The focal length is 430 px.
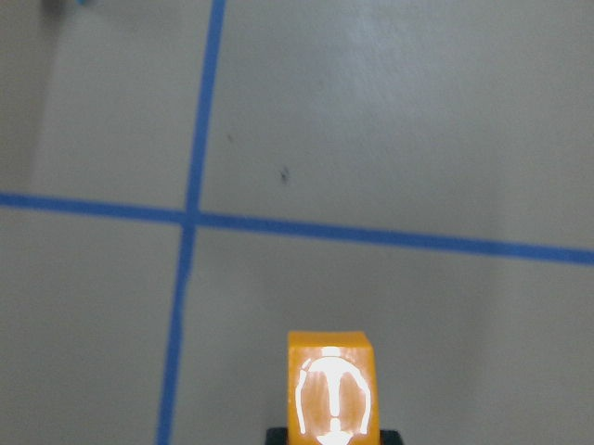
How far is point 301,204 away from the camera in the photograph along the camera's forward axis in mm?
293

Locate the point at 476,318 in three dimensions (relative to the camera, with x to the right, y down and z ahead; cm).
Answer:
(11.6, 6.3, 27.9)

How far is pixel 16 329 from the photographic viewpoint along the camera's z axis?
0.289 metres

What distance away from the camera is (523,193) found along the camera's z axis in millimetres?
288

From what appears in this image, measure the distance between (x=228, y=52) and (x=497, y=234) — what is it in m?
0.225

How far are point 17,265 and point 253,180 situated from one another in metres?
0.173

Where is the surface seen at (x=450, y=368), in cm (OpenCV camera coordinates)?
(9.8, 9.5, 27.6)

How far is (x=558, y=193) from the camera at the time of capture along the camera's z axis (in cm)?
28.7

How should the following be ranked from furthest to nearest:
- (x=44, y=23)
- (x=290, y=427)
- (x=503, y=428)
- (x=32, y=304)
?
(x=44, y=23) → (x=32, y=304) → (x=503, y=428) → (x=290, y=427)

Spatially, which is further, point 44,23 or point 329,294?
point 44,23

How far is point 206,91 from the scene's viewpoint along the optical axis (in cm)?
30.6

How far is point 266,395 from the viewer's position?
0.277 m

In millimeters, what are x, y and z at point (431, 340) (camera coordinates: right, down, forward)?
(86, 78, 278)

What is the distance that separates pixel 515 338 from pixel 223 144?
234 mm

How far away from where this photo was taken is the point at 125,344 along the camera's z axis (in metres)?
0.284

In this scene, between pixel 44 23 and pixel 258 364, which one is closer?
pixel 258 364

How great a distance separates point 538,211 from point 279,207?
0.569 feet

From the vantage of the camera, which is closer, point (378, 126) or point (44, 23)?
point (378, 126)

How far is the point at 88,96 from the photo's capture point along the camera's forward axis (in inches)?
12.16

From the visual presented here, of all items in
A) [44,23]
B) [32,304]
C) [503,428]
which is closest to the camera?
[503,428]

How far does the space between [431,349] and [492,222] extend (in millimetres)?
93

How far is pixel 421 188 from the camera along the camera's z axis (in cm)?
29.1

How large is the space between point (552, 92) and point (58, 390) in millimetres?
391
